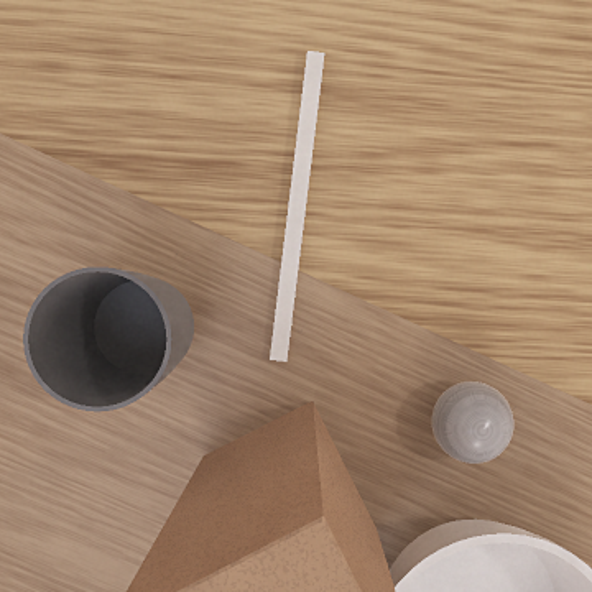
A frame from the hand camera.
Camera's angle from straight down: 1 deg
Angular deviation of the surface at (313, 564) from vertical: 90 deg
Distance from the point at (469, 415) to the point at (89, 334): 187 millimeters
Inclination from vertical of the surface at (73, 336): 3 deg
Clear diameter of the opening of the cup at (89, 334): 53 millimeters
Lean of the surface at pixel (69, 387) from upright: 1 deg
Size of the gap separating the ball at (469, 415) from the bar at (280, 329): 77 millimeters
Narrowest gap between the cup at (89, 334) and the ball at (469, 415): 123 millimeters
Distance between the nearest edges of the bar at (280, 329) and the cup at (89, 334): 39 millimeters
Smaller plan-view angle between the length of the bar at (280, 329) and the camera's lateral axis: 83 deg
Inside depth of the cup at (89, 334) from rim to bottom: 75 millimeters
